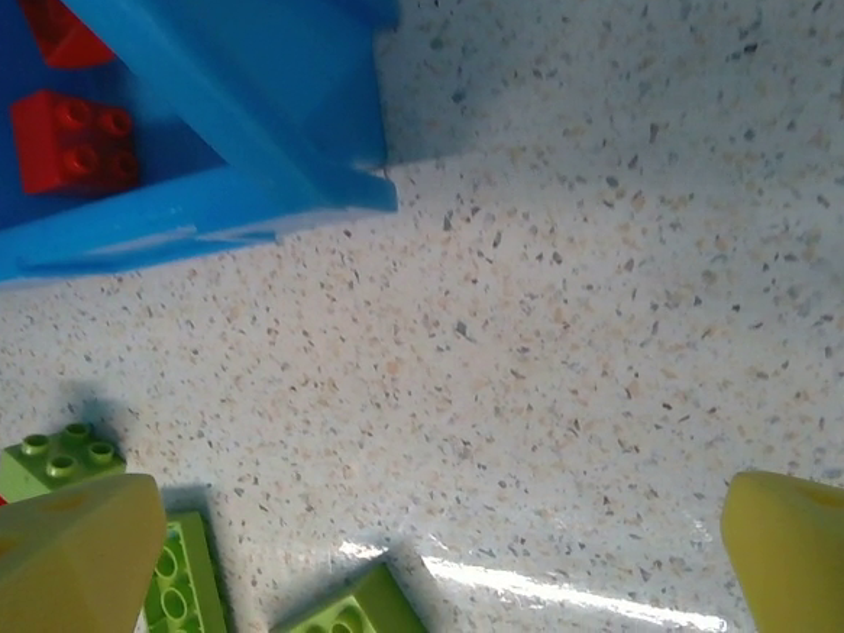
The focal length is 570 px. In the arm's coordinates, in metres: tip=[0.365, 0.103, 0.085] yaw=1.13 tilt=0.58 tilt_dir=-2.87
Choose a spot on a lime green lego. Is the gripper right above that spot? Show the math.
Lime green lego: pixel (184, 600)
Going straight down, the gripper lands at: (543, 405)
Offset right in the image ≈ -0.133 m
Offset up in the image ≈ -0.084 m
Image right, in the arm's axes = (cos(yaw), sin(yaw)) = (cos(1.13), sin(1.13)) = (0.427, 0.904)
Image up, in the arm's axes = (-sin(yaw), cos(yaw)) = (-0.904, 0.427)
Move = offset right × image right + offset up × image up = -0.133 × (0.427, 0.904) + (-0.084) × (-0.904, 0.427) = (0.019, -0.156) m
Target = tip + move = (0.365, 0.103) + (0.019, -0.156) = (0.384, -0.053) m
Length of the move = √(0.019² + (-0.156)²) = 0.157 m
Lined up (within 0.02 m)? 0.157 ≥ 0.02, so no
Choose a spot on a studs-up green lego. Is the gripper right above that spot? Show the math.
Studs-up green lego: pixel (42, 465)
Going straight down, the gripper lands at: (543, 405)
Offset right in the image ≈ -0.186 m
Offset up in the image ≈ -0.034 m
Image right, in the arm's axes = (cos(yaw), sin(yaw)) = (cos(1.13), sin(1.13)) = (0.427, 0.904)
Image up, in the arm's axes = (-sin(yaw), cos(yaw)) = (-0.904, 0.427)
Move = offset right × image right + offset up × image up = -0.186 × (0.427, 0.904) + (-0.034) × (-0.904, 0.427) = (-0.049, -0.183) m
Target = tip + move = (0.365, 0.103) + (-0.049, -0.183) = (0.316, -0.080) m
Length of the move = √((-0.049)² + (-0.183)²) = 0.189 m
Lined up (within 0.02 m)? 0.189 ≥ 0.02, so no
